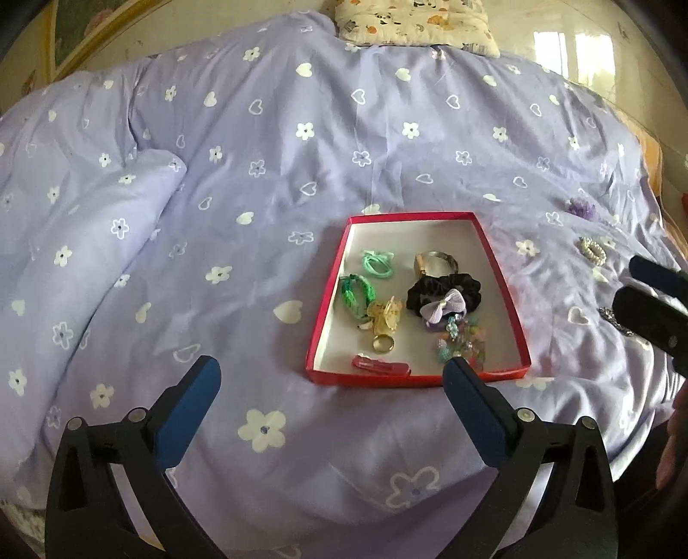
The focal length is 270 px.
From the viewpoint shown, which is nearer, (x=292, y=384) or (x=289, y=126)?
(x=292, y=384)

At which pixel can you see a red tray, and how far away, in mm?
(331, 283), 323 mm

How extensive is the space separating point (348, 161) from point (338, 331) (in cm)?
39.6

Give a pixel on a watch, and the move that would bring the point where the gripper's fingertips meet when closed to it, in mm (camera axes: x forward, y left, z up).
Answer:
(434,261), offset (215, -142, 64)

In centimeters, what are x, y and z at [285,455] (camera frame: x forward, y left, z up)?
(18.1, 3.7, -14.0)

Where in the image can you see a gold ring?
(382,344)

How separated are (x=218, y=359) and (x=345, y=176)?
427 mm

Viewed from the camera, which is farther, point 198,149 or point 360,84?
point 198,149

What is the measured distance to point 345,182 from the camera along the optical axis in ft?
1.69

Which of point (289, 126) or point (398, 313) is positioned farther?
point (289, 126)

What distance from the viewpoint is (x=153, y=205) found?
1.609ft

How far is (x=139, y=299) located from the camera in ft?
1.17

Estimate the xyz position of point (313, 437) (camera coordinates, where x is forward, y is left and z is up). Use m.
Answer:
(0.192, 0.015, -0.126)

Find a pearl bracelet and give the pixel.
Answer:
(593,252)

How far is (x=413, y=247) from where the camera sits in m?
0.38

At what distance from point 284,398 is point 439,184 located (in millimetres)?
468

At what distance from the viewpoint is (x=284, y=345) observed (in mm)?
279

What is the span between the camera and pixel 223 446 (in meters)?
0.19

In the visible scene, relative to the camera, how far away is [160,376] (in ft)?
0.81

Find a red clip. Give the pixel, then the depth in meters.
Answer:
(381,366), 0.237 meters

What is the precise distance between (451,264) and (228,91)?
603mm

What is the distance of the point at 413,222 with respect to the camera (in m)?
0.41

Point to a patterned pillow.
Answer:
(412, 21)
